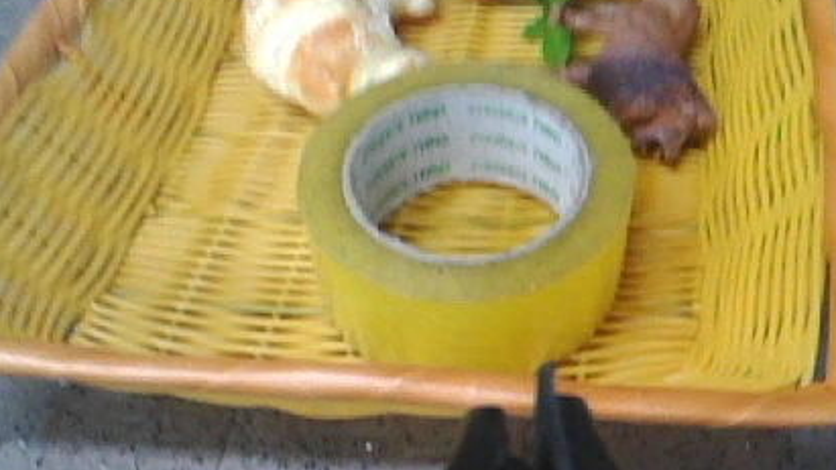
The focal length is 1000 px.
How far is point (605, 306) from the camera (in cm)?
33.1
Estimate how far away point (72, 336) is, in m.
0.34
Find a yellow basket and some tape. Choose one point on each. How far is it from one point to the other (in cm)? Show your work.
Yellow basket: at (98, 230), depth ≈ 35.5 cm
Tape: at (513, 310), depth ≈ 29.4 cm
Gap across the image ≈ 14.8 cm
Depth gap = 35.5 - 29.4 = 6.1 cm
Distance = √(gap across the image² + depth gap²) = √(14.8² + 6.1²) = 16.0 cm
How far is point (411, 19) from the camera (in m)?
0.46
